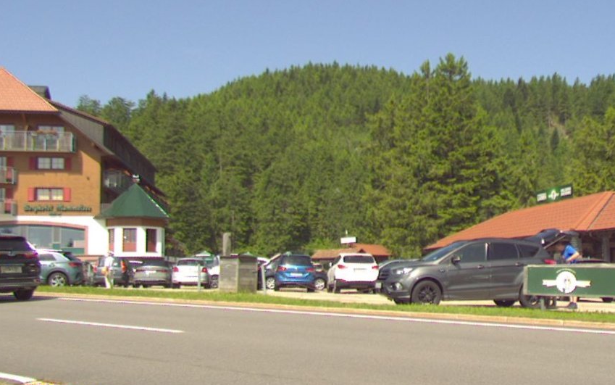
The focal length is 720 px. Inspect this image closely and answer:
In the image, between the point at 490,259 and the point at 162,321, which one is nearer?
the point at 162,321

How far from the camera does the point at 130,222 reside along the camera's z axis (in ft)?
232

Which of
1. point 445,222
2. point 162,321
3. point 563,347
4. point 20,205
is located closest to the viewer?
point 563,347

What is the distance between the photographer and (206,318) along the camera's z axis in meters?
13.8

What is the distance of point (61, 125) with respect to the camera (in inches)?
2863

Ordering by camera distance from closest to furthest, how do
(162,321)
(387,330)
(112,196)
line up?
(387,330) → (162,321) → (112,196)

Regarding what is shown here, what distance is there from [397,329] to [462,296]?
17.2ft

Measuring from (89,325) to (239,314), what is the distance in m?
2.84

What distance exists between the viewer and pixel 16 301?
64.5ft

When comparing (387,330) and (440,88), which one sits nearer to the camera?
(387,330)

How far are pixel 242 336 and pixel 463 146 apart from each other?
189 ft

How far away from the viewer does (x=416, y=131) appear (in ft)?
248

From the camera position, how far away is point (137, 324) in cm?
1300

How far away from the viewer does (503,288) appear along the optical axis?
16.3 m

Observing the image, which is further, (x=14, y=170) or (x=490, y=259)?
(x=14, y=170)

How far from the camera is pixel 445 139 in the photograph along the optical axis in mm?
64957

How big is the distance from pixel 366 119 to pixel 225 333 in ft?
216

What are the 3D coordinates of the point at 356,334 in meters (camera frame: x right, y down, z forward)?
(0.74, 2.06, 10.69)

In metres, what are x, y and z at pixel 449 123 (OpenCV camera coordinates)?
(13.20, -6.16, 65.82)

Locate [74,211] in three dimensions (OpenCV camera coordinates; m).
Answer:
(-21.51, 1.80, 71.75)

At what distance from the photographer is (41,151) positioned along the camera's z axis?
232ft

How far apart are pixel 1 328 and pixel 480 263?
9.75 metres

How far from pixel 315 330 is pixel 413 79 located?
197ft
